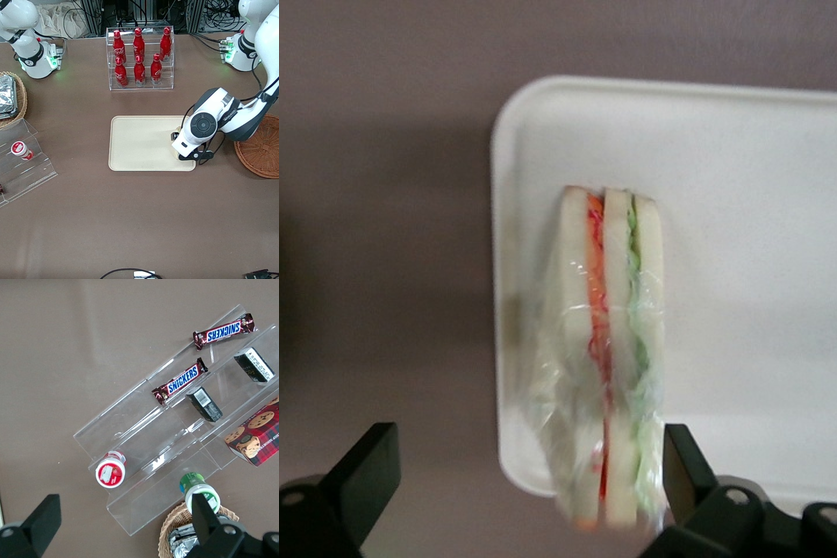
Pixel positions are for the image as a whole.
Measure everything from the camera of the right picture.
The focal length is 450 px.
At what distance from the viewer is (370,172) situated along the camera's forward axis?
9.51 inches

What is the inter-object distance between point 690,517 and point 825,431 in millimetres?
239

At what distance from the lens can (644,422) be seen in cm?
18.8

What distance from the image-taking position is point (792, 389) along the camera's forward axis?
0.27 m

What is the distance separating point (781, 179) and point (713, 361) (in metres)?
0.11

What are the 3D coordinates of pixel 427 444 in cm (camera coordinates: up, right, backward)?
(-11.8, -9.3, -32.0)

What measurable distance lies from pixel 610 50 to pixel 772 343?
182 millimetres

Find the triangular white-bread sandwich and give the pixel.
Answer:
(612, 362)

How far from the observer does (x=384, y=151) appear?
236 millimetres

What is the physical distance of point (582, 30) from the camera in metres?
0.20

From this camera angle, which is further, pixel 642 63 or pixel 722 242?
pixel 722 242

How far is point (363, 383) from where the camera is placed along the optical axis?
0.30m

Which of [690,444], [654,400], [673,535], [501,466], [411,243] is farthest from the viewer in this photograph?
[501,466]

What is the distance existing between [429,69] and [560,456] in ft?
0.62

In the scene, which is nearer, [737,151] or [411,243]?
[737,151]

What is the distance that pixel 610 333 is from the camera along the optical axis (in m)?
0.20

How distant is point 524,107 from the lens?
0.716 feet

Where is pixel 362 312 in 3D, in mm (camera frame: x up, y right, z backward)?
(-20, -120, -278)
